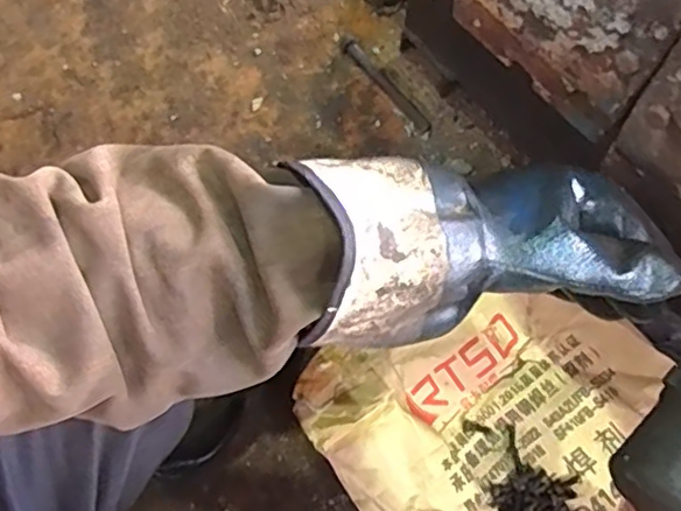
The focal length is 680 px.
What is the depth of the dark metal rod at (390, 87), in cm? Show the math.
Edge pixels: (343, 38), (427, 133)
Actual span ≈ 18.2 cm
Span in the image = sqrt((427 - 343)^2 + (133 - 38)^2) = 127 px
Distance from the camera = focal length * actual span / span in the image = 680 * 18.2 / 127 = 97.4 cm
